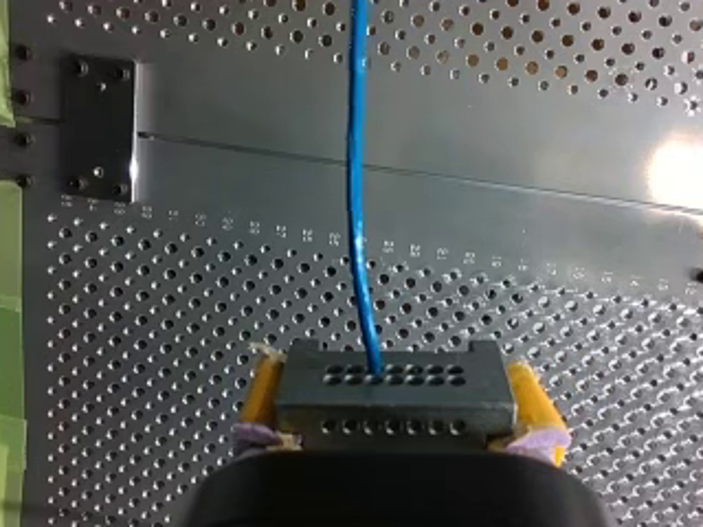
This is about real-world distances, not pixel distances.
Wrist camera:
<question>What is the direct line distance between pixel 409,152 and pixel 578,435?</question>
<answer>It's about 9.9 inches.</answer>
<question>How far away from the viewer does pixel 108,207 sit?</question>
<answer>19.7 inches.</answer>
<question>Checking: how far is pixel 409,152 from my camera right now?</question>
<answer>The depth is 18.3 inches.</answer>
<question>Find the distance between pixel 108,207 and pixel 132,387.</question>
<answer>Around 5.6 inches.</answer>
